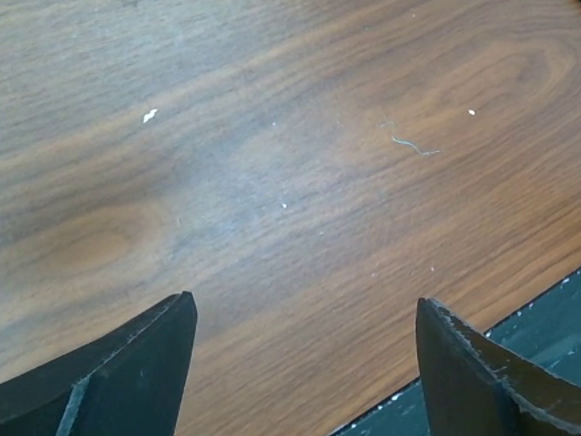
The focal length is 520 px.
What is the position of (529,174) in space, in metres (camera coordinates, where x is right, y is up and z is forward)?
(0.183, 0.034, 0.383)

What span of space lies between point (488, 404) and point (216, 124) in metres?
0.229

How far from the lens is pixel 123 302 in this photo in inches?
10.90

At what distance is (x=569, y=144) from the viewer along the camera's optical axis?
39.6 centimetres

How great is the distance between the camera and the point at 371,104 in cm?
31.9

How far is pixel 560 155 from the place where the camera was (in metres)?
0.394

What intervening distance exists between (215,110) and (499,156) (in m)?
0.211

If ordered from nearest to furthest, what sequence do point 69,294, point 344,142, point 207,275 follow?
point 69,294 < point 207,275 < point 344,142

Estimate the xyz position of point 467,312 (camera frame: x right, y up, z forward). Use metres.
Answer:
(0.131, -0.070, 0.376)

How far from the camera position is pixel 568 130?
1.293ft

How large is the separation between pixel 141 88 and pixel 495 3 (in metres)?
0.245

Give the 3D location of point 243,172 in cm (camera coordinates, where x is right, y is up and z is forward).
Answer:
(-2.6, 2.5, 29.3)

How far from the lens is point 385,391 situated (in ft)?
1.165

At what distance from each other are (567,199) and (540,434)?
0.397 metres

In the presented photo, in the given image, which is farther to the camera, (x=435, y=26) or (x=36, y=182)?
(x=435, y=26)

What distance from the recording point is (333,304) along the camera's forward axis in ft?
1.077

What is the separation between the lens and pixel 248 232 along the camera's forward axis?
0.299 meters

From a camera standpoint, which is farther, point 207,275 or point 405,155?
point 405,155

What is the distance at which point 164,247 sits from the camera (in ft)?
0.924

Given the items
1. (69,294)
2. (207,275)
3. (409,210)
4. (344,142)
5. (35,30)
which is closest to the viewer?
(35,30)

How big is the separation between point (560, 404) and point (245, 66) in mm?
248

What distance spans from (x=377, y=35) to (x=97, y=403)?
0.281 metres

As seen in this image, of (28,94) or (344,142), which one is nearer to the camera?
(28,94)
